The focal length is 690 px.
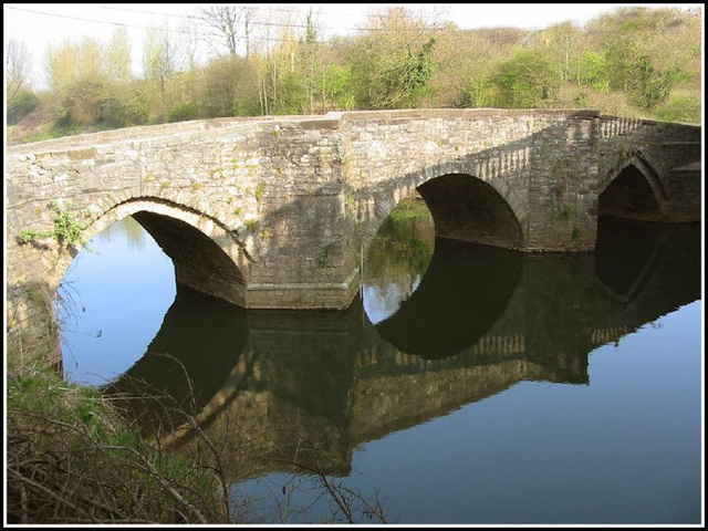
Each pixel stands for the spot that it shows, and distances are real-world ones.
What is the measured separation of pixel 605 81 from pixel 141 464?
21816 mm

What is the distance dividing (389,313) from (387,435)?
4659 mm

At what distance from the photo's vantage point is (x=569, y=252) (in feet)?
47.7

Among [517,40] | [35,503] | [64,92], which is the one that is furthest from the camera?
[517,40]

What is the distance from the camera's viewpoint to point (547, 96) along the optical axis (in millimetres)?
21141

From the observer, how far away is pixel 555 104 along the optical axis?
20547 millimetres

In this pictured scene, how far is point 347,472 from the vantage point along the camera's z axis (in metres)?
6.69

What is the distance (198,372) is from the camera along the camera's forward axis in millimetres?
9336

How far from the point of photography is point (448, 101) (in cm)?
2197

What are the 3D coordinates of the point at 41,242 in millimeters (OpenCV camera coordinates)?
(-3564, -259, 7844)

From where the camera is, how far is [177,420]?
25.2 feet

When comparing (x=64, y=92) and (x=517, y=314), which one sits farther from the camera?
(x=64, y=92)

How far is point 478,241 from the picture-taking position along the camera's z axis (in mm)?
16016

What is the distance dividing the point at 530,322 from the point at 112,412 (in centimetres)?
755

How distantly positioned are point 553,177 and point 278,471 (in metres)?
9.63

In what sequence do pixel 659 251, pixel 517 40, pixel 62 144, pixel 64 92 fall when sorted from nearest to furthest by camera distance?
pixel 62 144 → pixel 659 251 → pixel 64 92 → pixel 517 40

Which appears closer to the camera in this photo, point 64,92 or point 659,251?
point 659,251

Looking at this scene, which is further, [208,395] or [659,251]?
[659,251]

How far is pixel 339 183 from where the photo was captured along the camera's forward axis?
1045 centimetres

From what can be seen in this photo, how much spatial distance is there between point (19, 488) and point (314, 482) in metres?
3.50

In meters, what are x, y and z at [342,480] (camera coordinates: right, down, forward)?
(-0.11, 2.04, 6.51)

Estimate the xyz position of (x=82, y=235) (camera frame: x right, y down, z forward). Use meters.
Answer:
(-3.27, -0.37, 8.29)

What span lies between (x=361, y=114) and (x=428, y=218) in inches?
330
